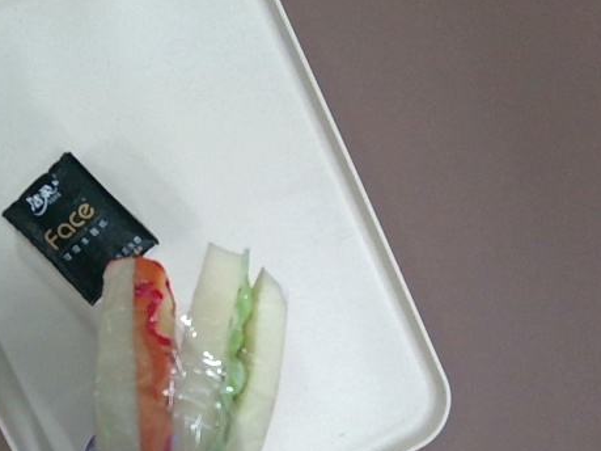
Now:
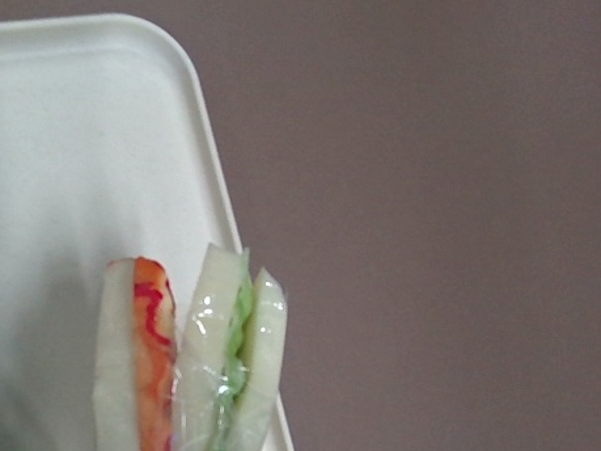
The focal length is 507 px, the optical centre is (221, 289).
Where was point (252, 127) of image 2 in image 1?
out of view
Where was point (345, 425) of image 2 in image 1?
[415, 189]
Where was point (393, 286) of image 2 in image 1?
[442, 73]
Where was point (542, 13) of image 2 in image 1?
out of view
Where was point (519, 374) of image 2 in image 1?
[581, 134]
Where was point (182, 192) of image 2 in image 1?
[254, 26]
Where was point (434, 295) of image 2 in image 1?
[482, 75]
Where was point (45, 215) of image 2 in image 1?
[161, 59]
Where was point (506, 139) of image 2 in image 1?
out of view
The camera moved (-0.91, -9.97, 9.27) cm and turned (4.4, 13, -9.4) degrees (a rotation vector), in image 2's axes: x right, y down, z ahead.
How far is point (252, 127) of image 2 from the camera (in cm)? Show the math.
In image 1: out of view, so can't triangulate
Estimated depth: about 26.4 cm
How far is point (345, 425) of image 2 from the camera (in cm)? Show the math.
In image 1: (415, 189)
Lens distortion: small
Without the rotation = (415, 189) rotated by (-4.4, -13, 9.4) degrees = (300, 255)
Shift in y = 255 - 425 = -170 px
Pixels from centre = 255 - 289 = -34 px
Depth = (focal length * move down - pixels from centre * move ahead) / shift = (507 * (-9.97) - (-34) * 9.27) / (-170) = (-5054.79 - (-315.18)) / (-170) = -4739.61 / (-170) = 27.9 cm
